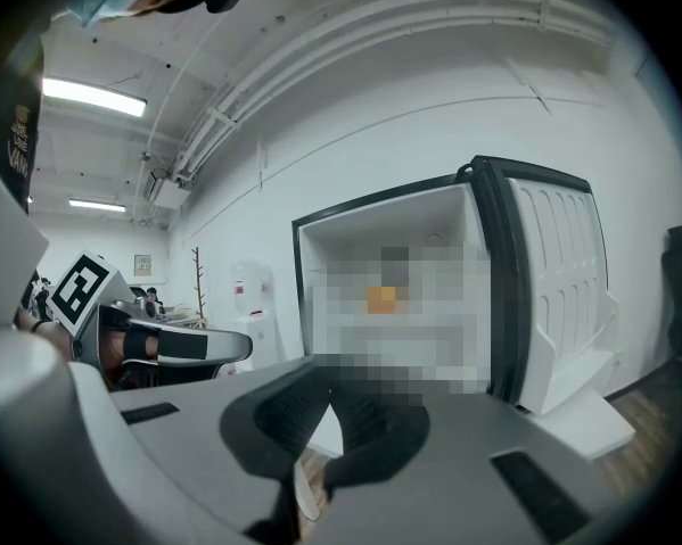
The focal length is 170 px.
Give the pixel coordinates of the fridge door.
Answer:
[559,283]

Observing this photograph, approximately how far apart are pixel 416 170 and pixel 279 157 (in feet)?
4.127

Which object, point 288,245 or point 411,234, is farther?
point 288,245

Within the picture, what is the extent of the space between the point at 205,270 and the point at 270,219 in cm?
146.6

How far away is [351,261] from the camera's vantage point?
577 millimetres

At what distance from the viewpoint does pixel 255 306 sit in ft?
4.425

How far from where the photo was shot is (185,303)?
234.3 cm

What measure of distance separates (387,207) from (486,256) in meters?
0.205

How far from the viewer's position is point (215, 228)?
1.940 m

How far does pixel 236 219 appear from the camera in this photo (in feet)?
5.621

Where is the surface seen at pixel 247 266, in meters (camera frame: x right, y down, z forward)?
(-0.791, -0.048, 1.343)

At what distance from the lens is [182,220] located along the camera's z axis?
2.604 meters

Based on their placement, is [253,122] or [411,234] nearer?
[411,234]

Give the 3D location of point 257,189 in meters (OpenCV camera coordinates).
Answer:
(-0.843, -0.854, 1.545)

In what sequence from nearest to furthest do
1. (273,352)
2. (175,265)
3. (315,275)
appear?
(315,275) → (273,352) → (175,265)

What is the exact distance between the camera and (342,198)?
44.76 inches

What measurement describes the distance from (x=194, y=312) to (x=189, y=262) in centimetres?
87.6

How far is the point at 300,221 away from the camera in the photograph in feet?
1.357
